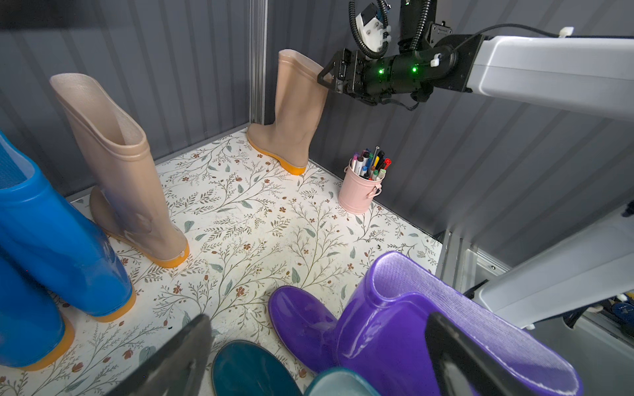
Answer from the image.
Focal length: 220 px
Q: Do the fingers need to come up or go down in the wrist cam's view to aim at the tall purple rubber boot?
A: down
Q: Please report the left/right offset of the tall purple rubber boot from the gripper. Report lengths in millimetres. Roughly is fine. Just the number. Use signs: + is right.
A: 56
Q: If the hand keeps moving straight where it points, how far until the fingertips are level with the tall purple rubber boot in millimetres? Roughly is fine. Just the number.
A: 73
